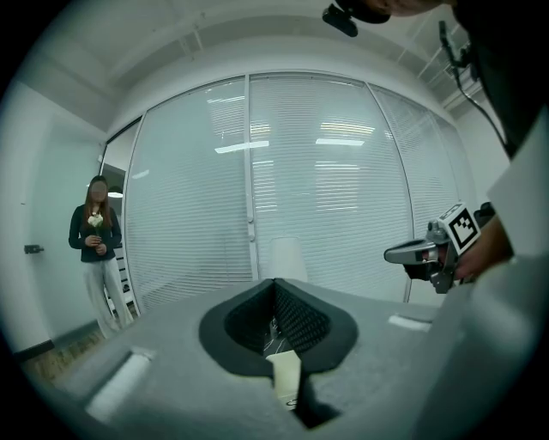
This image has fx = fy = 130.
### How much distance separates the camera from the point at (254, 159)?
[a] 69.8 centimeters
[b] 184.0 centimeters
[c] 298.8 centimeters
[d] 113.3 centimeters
a

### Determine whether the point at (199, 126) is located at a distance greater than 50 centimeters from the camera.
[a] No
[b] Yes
b

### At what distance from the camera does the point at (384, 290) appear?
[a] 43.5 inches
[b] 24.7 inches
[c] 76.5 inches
b

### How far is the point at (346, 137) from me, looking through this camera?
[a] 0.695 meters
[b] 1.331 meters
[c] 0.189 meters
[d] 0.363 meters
a

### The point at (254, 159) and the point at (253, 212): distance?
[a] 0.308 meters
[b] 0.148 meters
a

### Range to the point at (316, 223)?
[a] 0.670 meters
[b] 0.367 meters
a

